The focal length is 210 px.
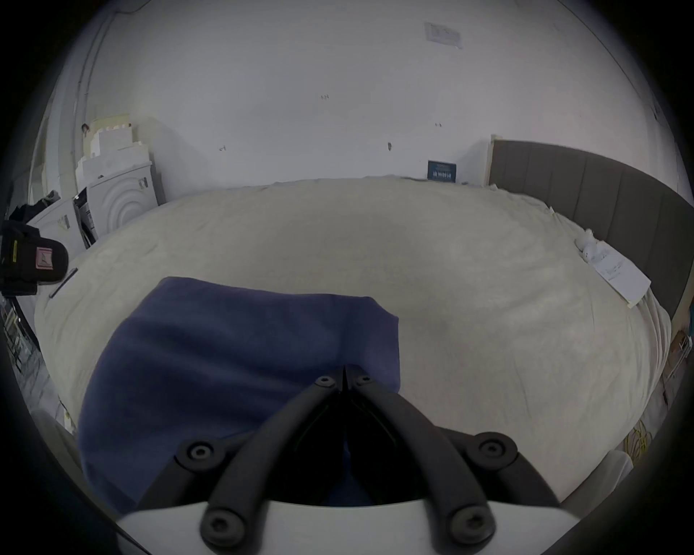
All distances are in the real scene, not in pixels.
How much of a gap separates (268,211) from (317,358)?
1.348 ft

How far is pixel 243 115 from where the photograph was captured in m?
0.836

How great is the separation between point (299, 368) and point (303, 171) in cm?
115.4

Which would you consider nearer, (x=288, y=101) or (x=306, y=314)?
(x=306, y=314)

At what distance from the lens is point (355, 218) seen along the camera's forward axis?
1.238 feet

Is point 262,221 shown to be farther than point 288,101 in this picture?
No

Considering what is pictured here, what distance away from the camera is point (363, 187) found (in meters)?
0.653

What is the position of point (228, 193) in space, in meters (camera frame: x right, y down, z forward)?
(-0.532, -0.378, 0.775)

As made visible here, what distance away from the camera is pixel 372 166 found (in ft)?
3.346

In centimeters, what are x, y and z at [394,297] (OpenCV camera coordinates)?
(4.6, 2.0, 19.9)

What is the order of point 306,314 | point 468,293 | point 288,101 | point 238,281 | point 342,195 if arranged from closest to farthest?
point 306,314 → point 468,293 → point 238,281 → point 342,195 → point 288,101

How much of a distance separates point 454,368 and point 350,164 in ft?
3.689

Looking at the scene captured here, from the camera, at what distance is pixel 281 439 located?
0.157 ft

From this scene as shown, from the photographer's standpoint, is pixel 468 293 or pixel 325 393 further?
pixel 468 293

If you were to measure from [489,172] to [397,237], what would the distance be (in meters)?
1.058

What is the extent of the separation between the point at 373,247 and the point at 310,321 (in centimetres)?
18.2

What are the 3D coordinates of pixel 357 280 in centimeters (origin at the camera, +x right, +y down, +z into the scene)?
(1.1, 0.3, 22.3)

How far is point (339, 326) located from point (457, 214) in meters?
0.420

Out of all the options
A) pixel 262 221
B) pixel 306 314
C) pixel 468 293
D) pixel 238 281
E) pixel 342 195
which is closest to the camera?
pixel 306 314

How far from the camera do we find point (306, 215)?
397 mm

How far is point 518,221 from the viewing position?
0.393m

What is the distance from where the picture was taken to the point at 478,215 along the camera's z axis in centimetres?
41.0

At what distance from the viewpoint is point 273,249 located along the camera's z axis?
0.280m
